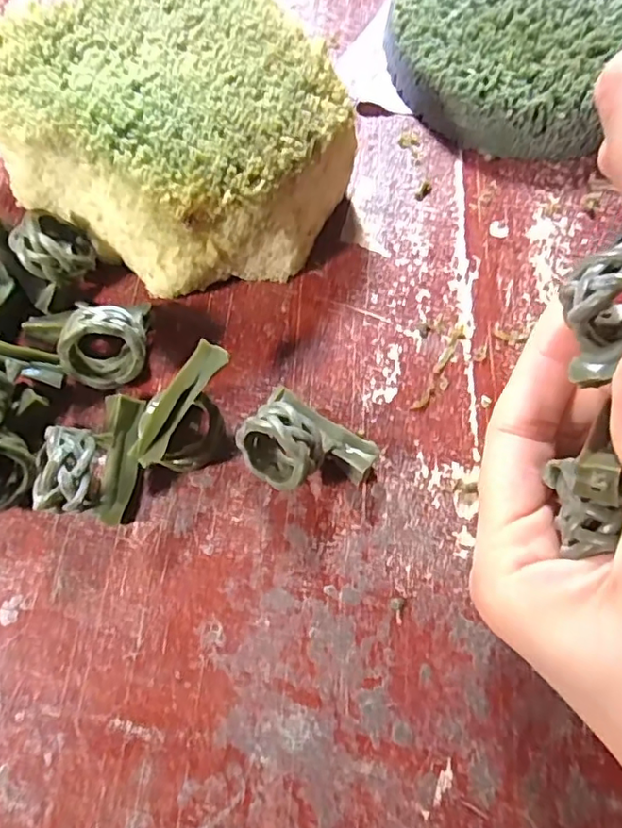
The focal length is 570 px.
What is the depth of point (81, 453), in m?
0.154
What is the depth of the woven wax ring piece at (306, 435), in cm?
16.7
